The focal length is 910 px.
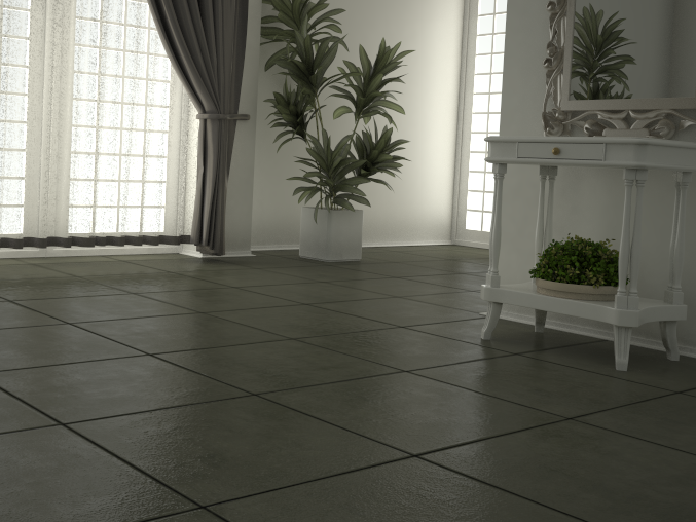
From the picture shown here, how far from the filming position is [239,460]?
202 centimetres

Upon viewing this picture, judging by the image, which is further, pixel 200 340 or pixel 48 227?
pixel 48 227

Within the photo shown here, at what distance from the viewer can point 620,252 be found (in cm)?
322

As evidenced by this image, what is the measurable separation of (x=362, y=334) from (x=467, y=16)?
507 centimetres

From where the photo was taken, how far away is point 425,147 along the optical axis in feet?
25.7

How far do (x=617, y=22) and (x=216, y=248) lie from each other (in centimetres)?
290

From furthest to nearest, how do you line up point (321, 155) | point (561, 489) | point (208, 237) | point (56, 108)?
1. point (321, 155)
2. point (208, 237)
3. point (56, 108)
4. point (561, 489)

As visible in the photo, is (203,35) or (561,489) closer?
(561,489)

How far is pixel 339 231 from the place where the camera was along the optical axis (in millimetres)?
6203

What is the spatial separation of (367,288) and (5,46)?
2404 millimetres

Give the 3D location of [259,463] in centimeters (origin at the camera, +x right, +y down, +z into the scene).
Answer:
(-19, 44, 201)

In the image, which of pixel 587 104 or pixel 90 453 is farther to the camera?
pixel 587 104

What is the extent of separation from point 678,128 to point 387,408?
1814 millimetres

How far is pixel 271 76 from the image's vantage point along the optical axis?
6.63 metres

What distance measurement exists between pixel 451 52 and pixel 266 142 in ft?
7.14

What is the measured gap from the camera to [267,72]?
21.7 ft

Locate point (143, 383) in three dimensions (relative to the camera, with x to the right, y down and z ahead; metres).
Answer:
(-0.60, 0.36, 2.63)

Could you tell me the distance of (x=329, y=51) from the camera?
19.5ft

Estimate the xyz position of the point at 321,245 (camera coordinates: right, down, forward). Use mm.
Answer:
(-184, -110, 6203)

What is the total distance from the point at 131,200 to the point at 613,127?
3044 mm

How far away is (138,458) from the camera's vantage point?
1988 millimetres

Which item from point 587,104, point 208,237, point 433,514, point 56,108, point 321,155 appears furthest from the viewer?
point 321,155

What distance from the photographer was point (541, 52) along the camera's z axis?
13.2ft
